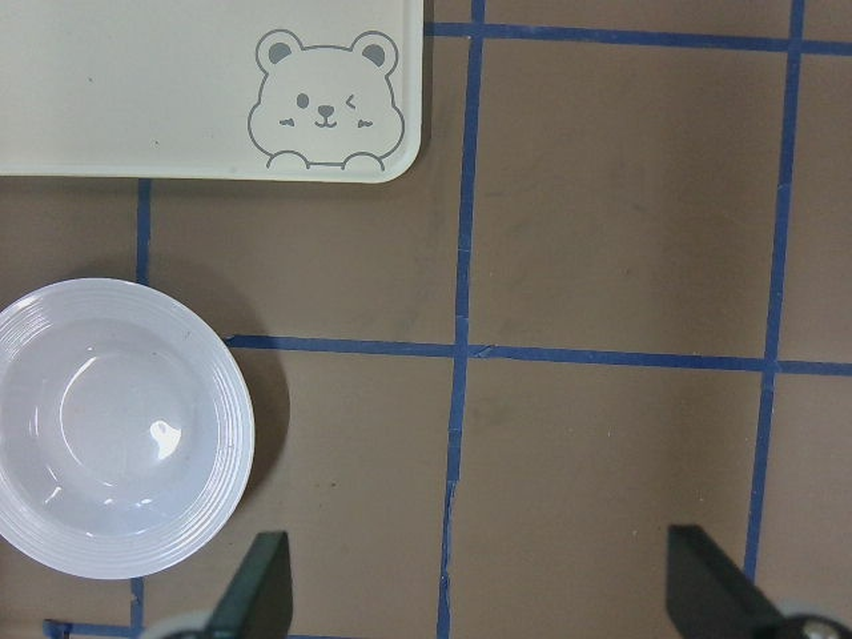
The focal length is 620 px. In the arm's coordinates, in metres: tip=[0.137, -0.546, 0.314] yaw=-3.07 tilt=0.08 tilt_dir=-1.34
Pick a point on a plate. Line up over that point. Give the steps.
Plate: pixel (128, 422)
Spot straight below the gripper: (452, 388)
Error right in the picture ≈ -0.251 m
Error up in the picture ≈ -0.020 m
Picture right, in the arm's axes = (cos(yaw), sin(yaw)) = (cos(-3.07), sin(-3.07)) = (-0.997, -0.072)
Picture up, in the arm's axes = (-sin(yaw), cos(yaw)) = (0.072, -0.997)
Move = error right · picture right + error up · picture up = -0.251 · (-0.997, -0.072) + (-0.020) · (0.072, -0.997) = (0.249, 0.038) m
Target = tip + move = (0.137, -0.546) + (0.249, 0.038) = (0.386, -0.508) m
Length of the move = √(0.249² + 0.038²) = 0.252 m
Already lined up (within 0.02 m)? 0.252 ≥ 0.02, so no
